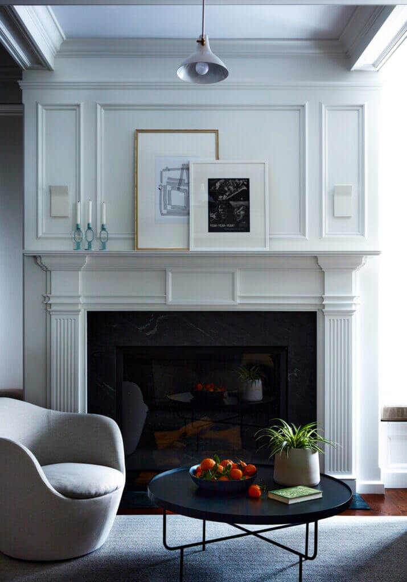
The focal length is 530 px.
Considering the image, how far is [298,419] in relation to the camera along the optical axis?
358 cm

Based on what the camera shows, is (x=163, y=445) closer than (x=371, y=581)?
No

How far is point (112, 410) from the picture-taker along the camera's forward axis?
3572mm

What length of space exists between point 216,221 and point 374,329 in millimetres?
1281

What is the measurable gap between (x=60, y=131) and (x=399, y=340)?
271 cm

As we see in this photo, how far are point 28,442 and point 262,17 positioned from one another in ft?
9.31

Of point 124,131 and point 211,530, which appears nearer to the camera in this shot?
point 211,530

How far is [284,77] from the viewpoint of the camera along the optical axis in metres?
3.54

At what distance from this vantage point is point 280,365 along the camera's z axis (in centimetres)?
364

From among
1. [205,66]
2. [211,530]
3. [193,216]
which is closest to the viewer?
[205,66]

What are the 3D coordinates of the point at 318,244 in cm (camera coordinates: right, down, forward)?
(76, -31, 351)

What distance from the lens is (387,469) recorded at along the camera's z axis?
369 centimetres

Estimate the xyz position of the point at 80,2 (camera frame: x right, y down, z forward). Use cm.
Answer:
(-62, -145, 267)

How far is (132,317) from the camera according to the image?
3580 millimetres

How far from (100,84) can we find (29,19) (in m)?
0.63

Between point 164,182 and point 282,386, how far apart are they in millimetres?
1585

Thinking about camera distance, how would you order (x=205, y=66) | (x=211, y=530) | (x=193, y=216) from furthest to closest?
(x=193, y=216)
(x=211, y=530)
(x=205, y=66)

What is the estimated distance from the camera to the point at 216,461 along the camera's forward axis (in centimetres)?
248

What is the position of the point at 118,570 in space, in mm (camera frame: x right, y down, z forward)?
(-398, 1306, 2473)

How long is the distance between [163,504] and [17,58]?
2.75 meters

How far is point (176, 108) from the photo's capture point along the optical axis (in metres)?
3.52

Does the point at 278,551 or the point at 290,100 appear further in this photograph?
the point at 290,100

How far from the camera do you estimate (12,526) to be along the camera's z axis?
2482 mm
